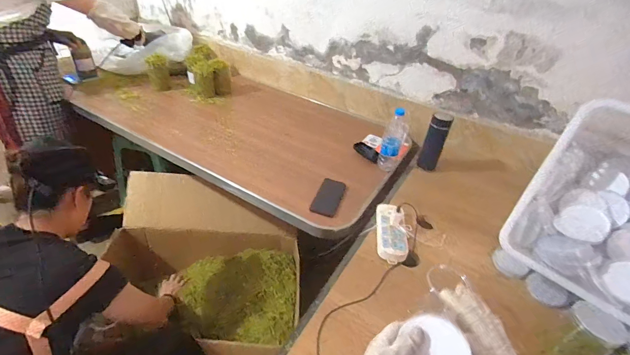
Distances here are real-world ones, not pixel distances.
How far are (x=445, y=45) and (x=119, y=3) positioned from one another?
1881 mm

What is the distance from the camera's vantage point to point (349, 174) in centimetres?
116.1

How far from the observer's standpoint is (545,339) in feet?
2.145

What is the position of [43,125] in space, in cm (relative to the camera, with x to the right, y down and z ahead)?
(-111.8, -21.3, 134.2)

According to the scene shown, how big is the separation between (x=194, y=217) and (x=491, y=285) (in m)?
1.097

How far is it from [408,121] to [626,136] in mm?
790

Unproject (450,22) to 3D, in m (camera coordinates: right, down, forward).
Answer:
(0.491, -0.561, 1.176)

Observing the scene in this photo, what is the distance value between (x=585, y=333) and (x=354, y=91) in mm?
1174

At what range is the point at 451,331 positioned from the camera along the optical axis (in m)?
0.402

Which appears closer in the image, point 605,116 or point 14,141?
point 605,116

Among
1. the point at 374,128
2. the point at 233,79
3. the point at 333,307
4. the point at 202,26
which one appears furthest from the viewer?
the point at 202,26

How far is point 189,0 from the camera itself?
1.758m

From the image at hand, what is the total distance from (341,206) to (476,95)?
700 mm

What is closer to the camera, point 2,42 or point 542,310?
point 542,310

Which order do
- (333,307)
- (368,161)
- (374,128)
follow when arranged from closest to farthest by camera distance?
1. (333,307)
2. (368,161)
3. (374,128)

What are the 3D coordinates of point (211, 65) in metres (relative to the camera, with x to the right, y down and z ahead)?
(-0.456, -0.491, 1.433)

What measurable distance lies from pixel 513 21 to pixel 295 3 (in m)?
0.871

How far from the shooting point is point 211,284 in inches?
49.25

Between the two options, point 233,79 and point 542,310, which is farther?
point 233,79

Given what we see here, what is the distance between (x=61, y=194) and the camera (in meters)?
0.848

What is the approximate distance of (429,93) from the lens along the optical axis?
132.7 centimetres

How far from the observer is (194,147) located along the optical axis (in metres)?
1.228

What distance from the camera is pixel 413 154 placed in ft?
4.391
